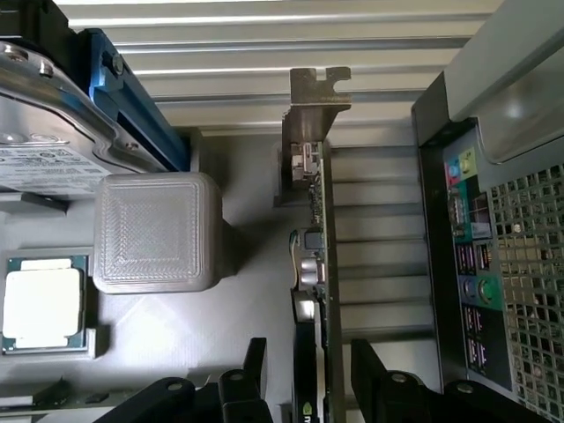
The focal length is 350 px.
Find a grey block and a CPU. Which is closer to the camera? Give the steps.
Grey block: at (154, 233), depth ≈ 7.9 cm
CPU: at (44, 304), depth ≈ 19.6 cm
Depths: 7.9 < 19.6
Closer: grey block
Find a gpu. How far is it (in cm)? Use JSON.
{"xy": [320, 265], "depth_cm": 14.3}
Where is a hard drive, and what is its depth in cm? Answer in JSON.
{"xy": [54, 133], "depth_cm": 11.3}
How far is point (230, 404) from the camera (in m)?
0.083
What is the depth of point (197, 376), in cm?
20.7
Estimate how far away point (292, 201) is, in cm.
21.5
